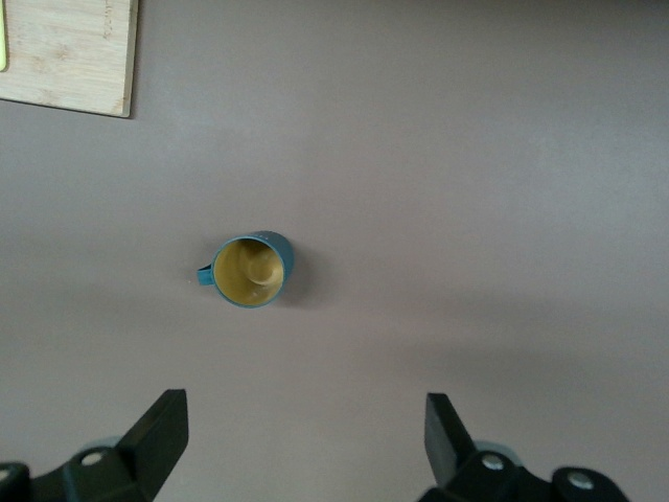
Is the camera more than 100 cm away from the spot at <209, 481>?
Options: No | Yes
No
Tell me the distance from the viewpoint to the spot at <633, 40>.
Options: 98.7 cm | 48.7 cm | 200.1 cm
48.7 cm
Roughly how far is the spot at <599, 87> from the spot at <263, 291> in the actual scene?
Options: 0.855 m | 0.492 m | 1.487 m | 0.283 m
0.492 m
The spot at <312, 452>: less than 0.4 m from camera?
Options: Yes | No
No
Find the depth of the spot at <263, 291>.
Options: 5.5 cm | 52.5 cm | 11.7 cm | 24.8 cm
52.5 cm
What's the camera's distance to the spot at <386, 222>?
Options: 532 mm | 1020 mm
532 mm
